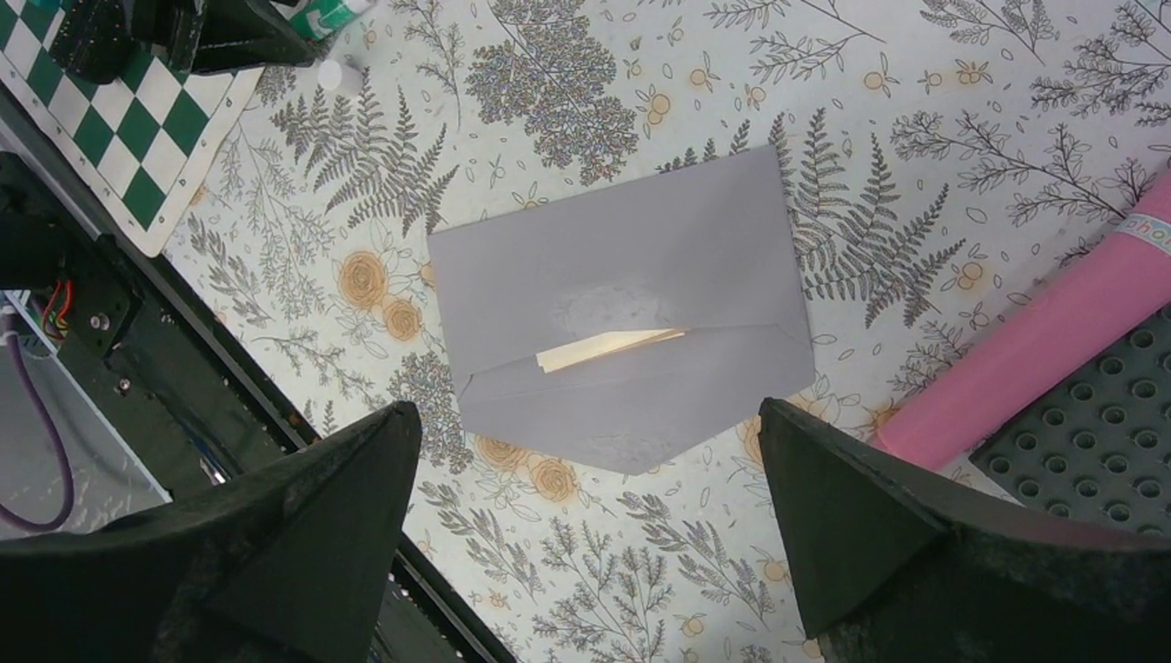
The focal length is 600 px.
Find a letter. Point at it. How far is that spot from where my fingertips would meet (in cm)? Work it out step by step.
Where the fingertips would meet: pixel (588, 412), depth ≈ 14.9 cm
Letter: pixel (597, 352), depth ≈ 35.5 cm
Forward = object depth - fingertip depth = 35.5 - 14.9 = 20.6 cm
Right of the fingertips ≈ 0.4 cm
Down from the fingertips ≈ -1.0 cm
Straight-line distance = √(forward² + right² + down²) = √(20.6² + 0.4² + (-1.0)²) = 20.6 cm
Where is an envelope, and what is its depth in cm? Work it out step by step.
Pixel: (627, 276)
Edges: (452, 374), (799, 284)
Apparent size = √((799 - 452)² + (374 - 284)²) = 358 px
Physical size ≈ 21.8 cm
Depth = focal length × physical size / apparent size = 600 × 21.8 / 358 = 36.5 cm
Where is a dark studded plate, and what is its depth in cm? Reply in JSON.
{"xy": [1091, 442], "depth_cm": 27.1}
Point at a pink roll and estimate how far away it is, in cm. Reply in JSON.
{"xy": [1051, 352], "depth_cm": 25.1}
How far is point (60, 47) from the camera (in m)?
0.439
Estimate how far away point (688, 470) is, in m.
0.346
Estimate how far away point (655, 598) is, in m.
0.360
